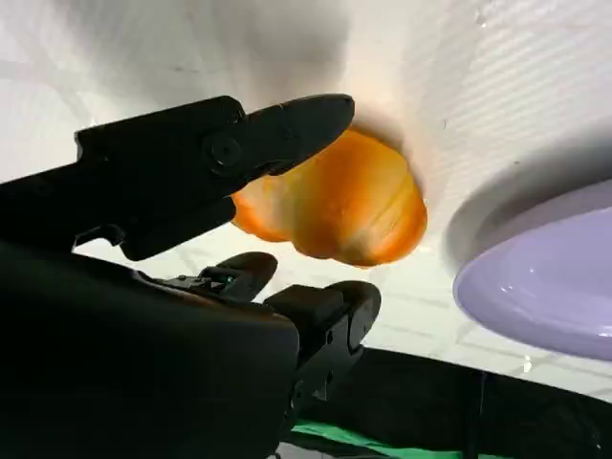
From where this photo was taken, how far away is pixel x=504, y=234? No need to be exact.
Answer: 167 millimeters
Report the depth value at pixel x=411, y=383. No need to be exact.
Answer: 739 millimeters
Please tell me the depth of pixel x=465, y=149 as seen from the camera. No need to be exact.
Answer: 170 millimeters
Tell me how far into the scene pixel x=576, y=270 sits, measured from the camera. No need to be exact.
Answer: 216 millimeters
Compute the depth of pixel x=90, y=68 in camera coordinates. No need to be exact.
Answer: 186 millimeters
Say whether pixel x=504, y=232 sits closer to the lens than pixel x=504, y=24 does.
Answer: No
